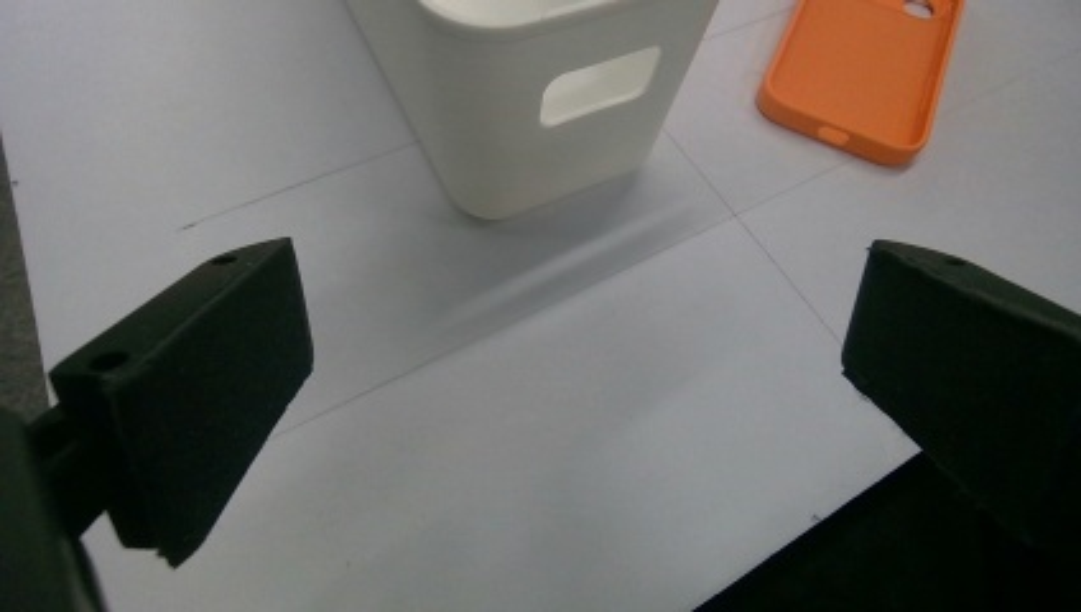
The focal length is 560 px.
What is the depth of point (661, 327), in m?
0.203
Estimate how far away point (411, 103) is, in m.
0.208
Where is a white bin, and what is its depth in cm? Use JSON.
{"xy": [534, 82], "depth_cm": 15.2}
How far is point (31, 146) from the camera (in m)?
0.217
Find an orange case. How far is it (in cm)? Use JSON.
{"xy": [850, 90], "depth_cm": 26.2}
